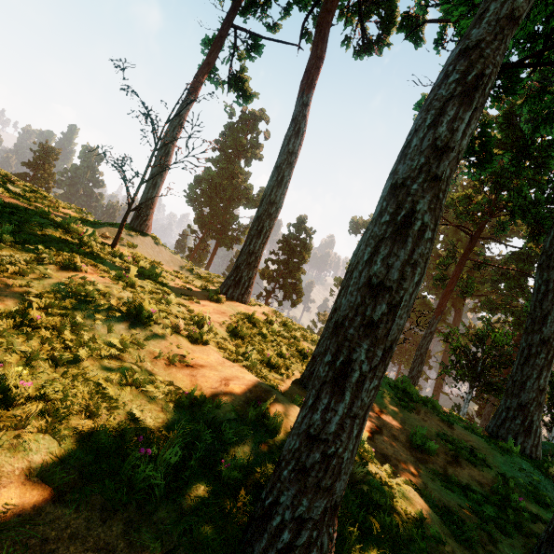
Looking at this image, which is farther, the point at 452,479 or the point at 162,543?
the point at 452,479

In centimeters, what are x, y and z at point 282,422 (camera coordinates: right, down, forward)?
(8, 207, 430)

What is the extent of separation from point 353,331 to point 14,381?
3.54 meters

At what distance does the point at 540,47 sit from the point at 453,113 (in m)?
13.2

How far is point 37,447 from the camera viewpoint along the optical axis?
291 centimetres

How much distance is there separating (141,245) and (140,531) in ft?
44.0

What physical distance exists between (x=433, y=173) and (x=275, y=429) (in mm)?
3724

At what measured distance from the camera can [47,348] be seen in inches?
158

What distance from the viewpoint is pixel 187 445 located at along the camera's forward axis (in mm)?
3681

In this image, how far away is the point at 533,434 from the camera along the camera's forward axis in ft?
35.0

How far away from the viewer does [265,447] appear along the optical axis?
157 inches

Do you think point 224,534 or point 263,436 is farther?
point 263,436

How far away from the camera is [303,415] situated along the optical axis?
9.27 feet

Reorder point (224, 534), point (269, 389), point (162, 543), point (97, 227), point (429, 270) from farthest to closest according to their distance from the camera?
point (429, 270) > point (97, 227) > point (269, 389) > point (224, 534) > point (162, 543)

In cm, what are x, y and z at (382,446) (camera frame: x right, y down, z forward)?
(238, 379, 677)

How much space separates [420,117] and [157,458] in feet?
14.1

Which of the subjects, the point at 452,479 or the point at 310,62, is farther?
the point at 310,62

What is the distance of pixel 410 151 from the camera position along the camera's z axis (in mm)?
2818

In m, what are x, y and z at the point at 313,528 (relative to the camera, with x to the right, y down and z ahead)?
(0.31, 2.13, 2.58)

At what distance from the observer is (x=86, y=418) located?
343 cm

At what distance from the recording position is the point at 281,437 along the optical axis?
4252 mm

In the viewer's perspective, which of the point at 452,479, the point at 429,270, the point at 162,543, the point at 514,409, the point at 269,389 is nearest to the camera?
the point at 162,543

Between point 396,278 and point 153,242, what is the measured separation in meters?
15.0
